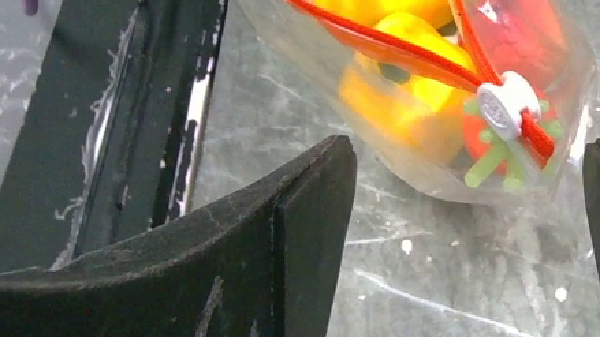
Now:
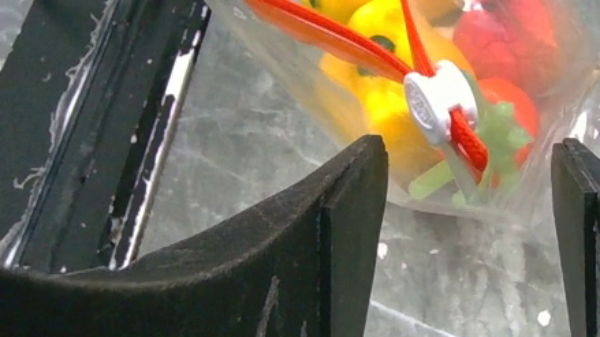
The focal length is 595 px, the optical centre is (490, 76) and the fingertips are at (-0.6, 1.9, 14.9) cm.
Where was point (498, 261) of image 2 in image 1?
[514, 246]
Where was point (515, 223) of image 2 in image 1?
[528, 210]
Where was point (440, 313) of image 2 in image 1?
[467, 298]
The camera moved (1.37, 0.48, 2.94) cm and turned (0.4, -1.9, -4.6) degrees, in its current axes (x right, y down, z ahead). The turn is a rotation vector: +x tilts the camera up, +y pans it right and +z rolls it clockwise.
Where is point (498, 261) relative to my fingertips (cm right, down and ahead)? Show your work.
In image 1: (514, 246)
Lens distortion: small
Without the rotation = (514, 246) rotated by (-0.4, 1.9, 4.6) degrees = (520, 253)
Shift in x = 520 - 498 = 22 px
Pixels from centre = 520 - 490 = 30 px
Depth = (focal length × move right - pixels from centre × move ahead) / shift = (595 × 1.37 - 30 × 2.94) / 22 = (815.15 - 88.2) / 22 = 726.95 / 22 = 33.0 cm
Right of the camera = (x - centre x) × depth / focal length = (498 - 490) × 33.0 / 595 = 0.4 cm
Down from the camera = (y - centre y) × depth / focal length = (261 - 76) × 33.0 / 595 = 10.3 cm
From the fingertips = (right, down, depth) - fingertips = (0.4, 10.3, 33.0) - (-0.6, 1.9, 14.9) = (1.0, 8.4, 18.1) cm
Would closing now pinch that exact spot? no
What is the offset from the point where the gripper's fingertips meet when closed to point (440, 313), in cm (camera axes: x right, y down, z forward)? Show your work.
In image 1: (467, 298)
Lens distortion: small
Without the rotation = (467, 298) rotated by (-0.4, 1.9, 4.6) degrees = (469, 301)
Shift in x = 469 - 440 = 29 px
Pixels from centre = 469 - 490 = -21 px
Depth = (focal length × move right - pixels from centre × move ahead) / shift = (595 × 1.37 - (-21) × 2.94) / 29 = (815.15 - (-61.74)) / 29 = 876.89 / 29 = 30.2 cm
Right of the camera = (x - centre x) × depth / focal length = (440 - 490) × 30.2 / 595 = -2.5 cm
Down from the camera = (y - centre y) × depth / focal length = (313 - 76) × 30.2 / 595 = 12.0 cm
From the fingertips = (right, down, depth) - fingertips = (-2.5, 12.0, 30.2) - (-0.6, 1.9, 14.9) = (-1.9, 10.1, 15.3) cm
Would closing now pinch that exact spot? no
